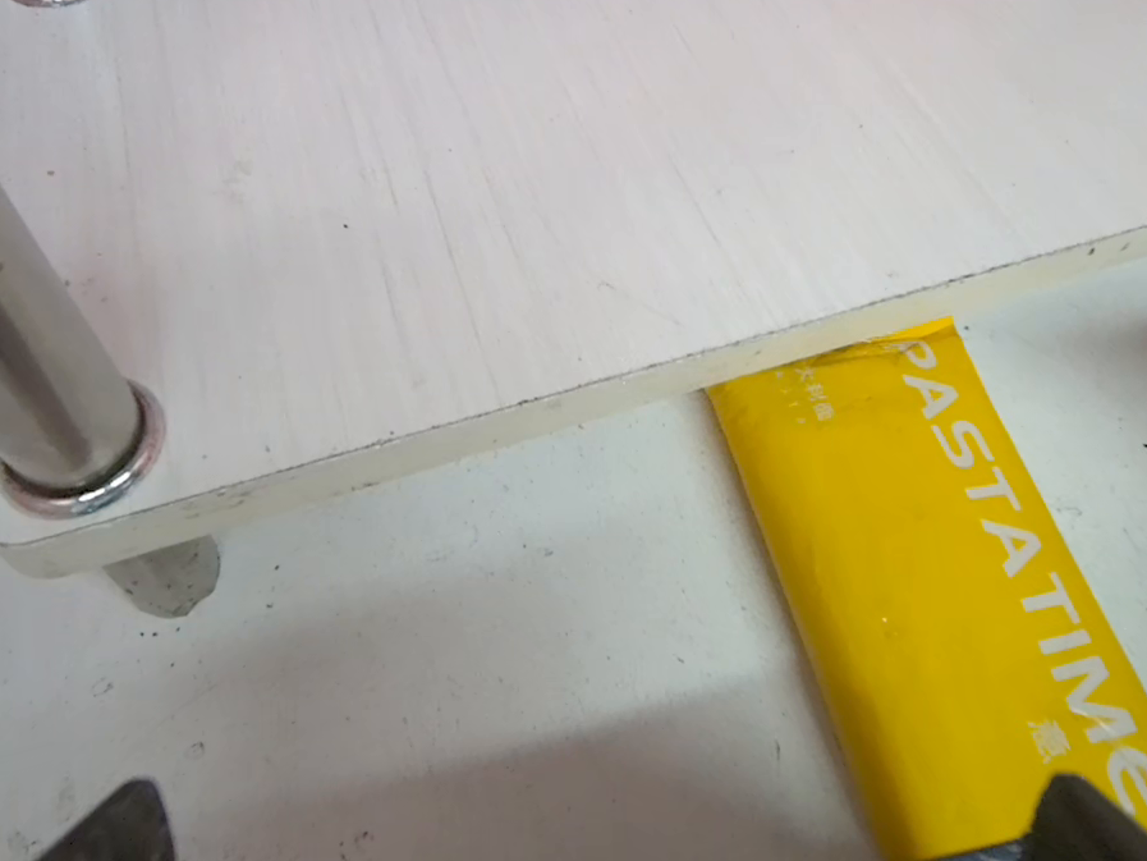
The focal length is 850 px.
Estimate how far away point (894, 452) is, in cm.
23.7
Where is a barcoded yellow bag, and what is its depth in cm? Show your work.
Location: (982, 690)
Endpoints: (830, 708), (1081, 574)
Size in the image = √((1081 − 830)² + (708 − 574)²) = 285 px
Physical size ≈ 7.4 cm
Depth = focal length × physical size / size in the image = 850 × 7.4 / 285 = 22.1 cm
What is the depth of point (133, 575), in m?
0.205
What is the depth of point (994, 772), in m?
0.192
